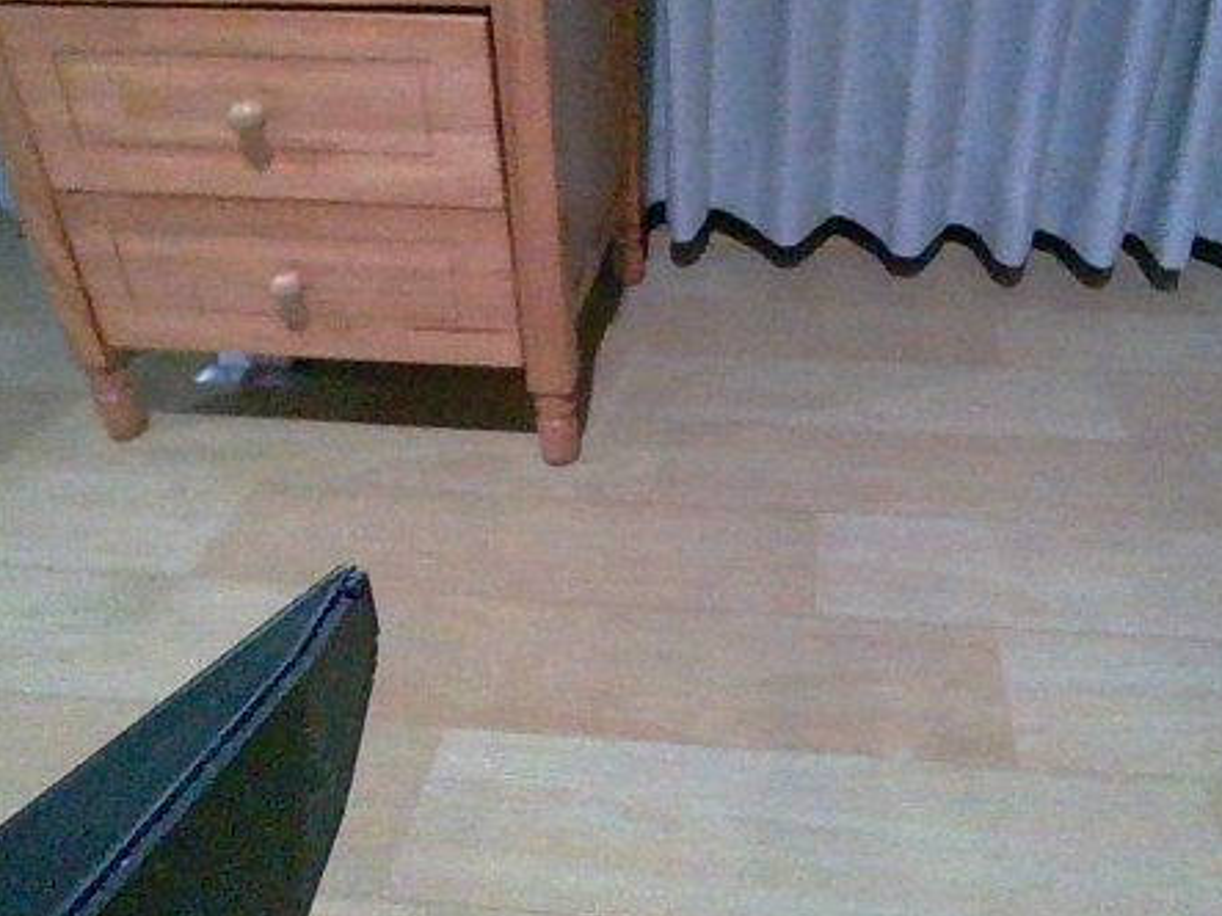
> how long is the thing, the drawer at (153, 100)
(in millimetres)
359mm
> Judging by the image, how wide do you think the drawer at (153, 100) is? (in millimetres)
139mm
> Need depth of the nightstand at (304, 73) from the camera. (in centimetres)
79.3cm
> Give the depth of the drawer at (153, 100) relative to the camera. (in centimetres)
80.8cm
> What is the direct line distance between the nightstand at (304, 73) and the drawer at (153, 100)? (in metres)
0.121m
